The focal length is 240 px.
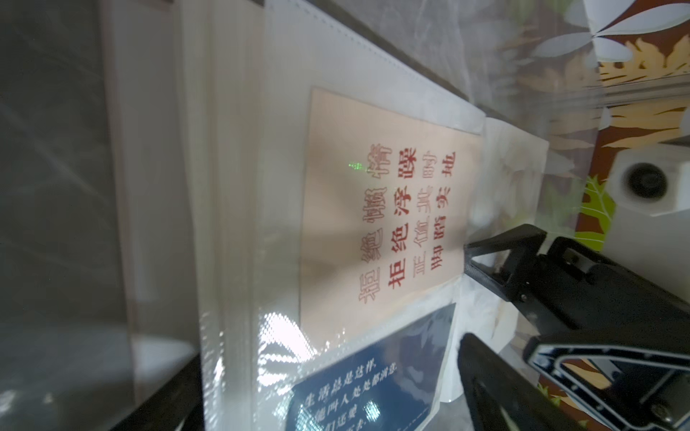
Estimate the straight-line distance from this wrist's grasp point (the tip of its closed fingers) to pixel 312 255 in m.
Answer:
0.04

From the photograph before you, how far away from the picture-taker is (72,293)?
0.225 feet

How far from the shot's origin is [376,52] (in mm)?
112

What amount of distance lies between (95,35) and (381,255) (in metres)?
0.13

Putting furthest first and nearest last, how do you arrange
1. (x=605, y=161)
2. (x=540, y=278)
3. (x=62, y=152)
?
1. (x=605, y=161)
2. (x=540, y=278)
3. (x=62, y=152)

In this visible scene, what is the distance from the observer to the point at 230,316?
3.69 inches

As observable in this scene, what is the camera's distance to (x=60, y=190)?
6.4 centimetres

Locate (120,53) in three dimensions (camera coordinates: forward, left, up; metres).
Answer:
(0.066, 0.061, 0.041)

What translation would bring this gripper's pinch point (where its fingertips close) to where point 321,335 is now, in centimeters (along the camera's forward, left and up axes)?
(2.7, 1.1, -0.7)

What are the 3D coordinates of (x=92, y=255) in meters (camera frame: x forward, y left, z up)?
(0.070, 0.072, -0.012)

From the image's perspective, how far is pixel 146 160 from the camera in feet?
0.24

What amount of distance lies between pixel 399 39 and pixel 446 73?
0.05 m

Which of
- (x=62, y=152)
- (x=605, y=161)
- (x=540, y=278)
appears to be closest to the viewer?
(x=62, y=152)

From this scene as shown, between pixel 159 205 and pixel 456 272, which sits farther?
pixel 456 272

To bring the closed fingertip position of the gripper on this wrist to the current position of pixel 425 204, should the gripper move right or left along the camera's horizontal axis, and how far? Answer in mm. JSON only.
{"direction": "right", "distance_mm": 51}

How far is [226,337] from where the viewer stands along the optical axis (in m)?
0.09

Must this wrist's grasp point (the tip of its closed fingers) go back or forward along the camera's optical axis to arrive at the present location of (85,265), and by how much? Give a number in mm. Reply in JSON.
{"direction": "back", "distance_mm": 26}

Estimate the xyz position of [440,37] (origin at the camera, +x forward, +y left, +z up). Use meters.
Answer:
(0.144, -0.058, 0.099)

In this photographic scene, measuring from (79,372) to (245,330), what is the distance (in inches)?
1.86

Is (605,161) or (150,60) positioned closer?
(150,60)

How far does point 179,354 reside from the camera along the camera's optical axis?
8.8cm

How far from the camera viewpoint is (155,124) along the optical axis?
0.07 meters

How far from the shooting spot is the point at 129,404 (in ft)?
0.27

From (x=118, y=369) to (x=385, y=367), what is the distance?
14.1cm

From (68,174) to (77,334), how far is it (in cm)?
4.4

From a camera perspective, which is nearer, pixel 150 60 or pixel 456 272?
pixel 150 60
